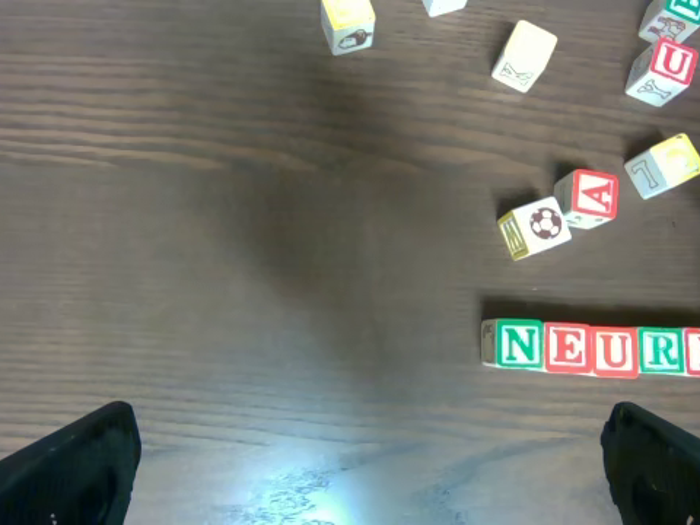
Align with the red-faced cube at x=588, y=188: left or right?

right

Project the fingertip-to-red-faced cube at x=588, y=188 vector onto the approach axis: how long is it?

about 22.5 centimetres

